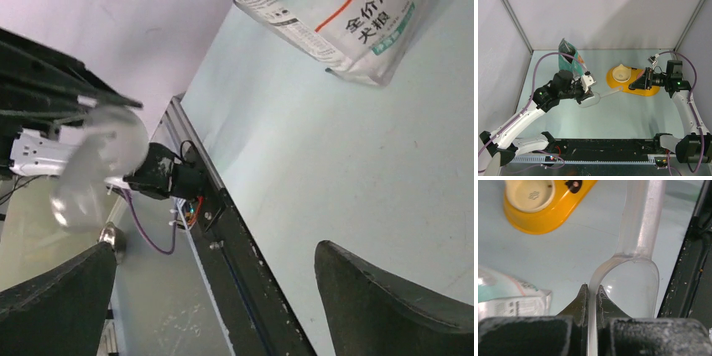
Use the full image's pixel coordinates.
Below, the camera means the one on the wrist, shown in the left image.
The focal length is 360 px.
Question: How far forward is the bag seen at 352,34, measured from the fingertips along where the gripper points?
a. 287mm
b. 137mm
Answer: a. 287mm

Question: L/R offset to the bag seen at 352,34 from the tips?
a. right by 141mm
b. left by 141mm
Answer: a. right by 141mm

